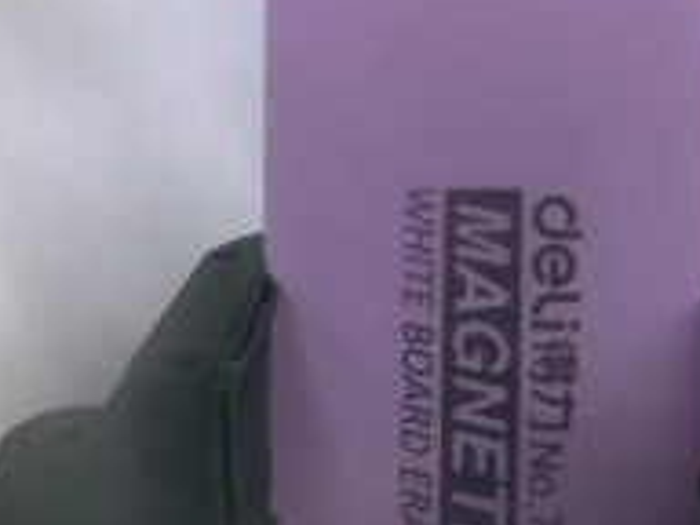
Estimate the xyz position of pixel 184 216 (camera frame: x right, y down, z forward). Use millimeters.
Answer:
(-35, -10, 170)

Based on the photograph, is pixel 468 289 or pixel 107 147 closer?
pixel 468 289

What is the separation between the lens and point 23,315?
0.148 metres

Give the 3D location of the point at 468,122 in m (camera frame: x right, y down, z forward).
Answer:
(0.012, -0.014, 0.077)

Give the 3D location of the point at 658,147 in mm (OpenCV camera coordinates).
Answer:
(30, -11, 74)

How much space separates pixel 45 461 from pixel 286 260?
0.095 feet

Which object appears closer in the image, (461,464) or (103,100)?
(461,464)

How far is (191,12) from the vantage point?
0.680ft

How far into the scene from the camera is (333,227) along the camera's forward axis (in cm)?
8.0

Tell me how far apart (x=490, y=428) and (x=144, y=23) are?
0.158m

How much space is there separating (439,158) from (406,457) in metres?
0.029

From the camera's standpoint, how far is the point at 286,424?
0.080 m

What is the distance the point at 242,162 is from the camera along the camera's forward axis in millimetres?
183

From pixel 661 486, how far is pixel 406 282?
31 mm

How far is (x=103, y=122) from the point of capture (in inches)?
7.02

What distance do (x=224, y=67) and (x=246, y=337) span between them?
0.455 feet

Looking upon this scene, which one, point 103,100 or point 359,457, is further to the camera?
point 103,100

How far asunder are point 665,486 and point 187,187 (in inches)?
4.98

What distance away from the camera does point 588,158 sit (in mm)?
75

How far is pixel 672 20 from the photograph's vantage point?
0.074 metres

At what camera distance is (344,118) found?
0.080 meters
